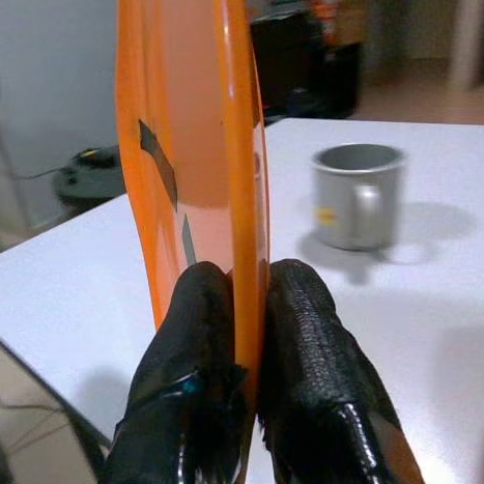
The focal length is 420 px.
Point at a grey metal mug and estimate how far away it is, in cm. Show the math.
Pixel: (358, 195)
Endpoints: (312, 197), (400, 197)
Size in the image = 400 - 312 = 88 px
Real size ~ 7.6 cm
Distance = focal length * real size / size in the image = 420 * 7.6 / 88 = 36.3 cm
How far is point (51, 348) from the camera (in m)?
0.338
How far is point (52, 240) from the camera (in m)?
0.522
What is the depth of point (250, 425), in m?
0.067
